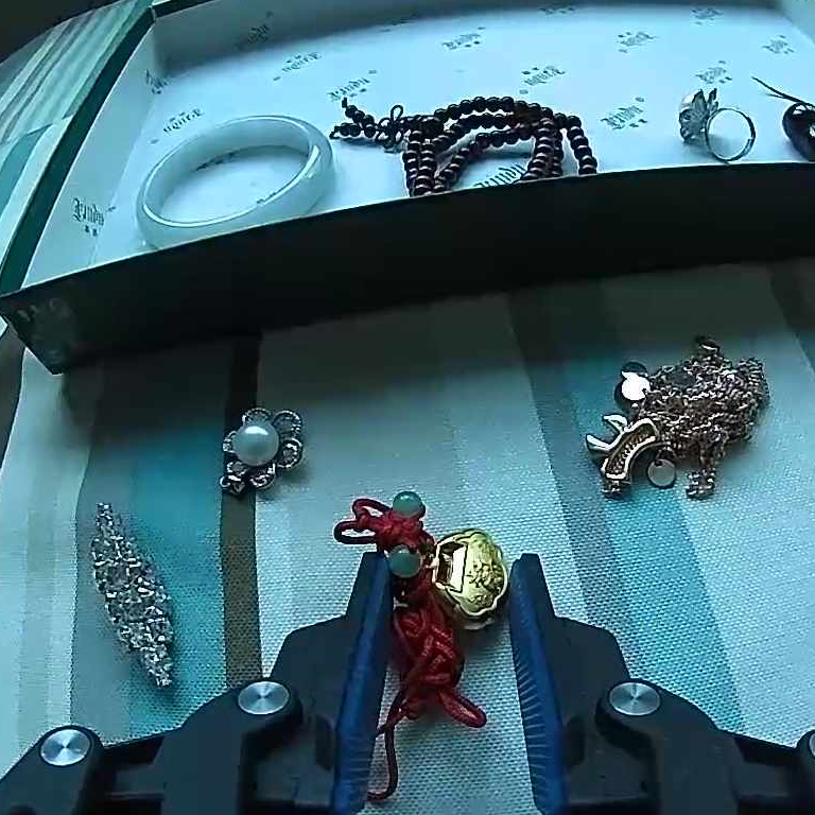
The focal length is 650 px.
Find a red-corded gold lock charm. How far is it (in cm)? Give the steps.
Position in the image: (469, 578)
Edges: (450, 532), (494, 621)
Size in pixels = √((494 - 450)² + (621 - 532)²) = 99 px
Actual size ≈ 1.9 cm
Depth = focal length × actual size / size in pixels = 650 × 1.9 / 99 = 12.5 cm
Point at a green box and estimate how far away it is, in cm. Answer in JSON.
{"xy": [515, 239], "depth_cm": 15.3}
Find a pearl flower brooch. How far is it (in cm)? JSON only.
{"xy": [262, 449], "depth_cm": 14.3}
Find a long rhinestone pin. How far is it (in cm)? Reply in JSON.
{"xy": [129, 592], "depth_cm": 12.4}
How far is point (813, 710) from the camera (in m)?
0.107
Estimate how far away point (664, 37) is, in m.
0.248
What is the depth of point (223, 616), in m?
0.128
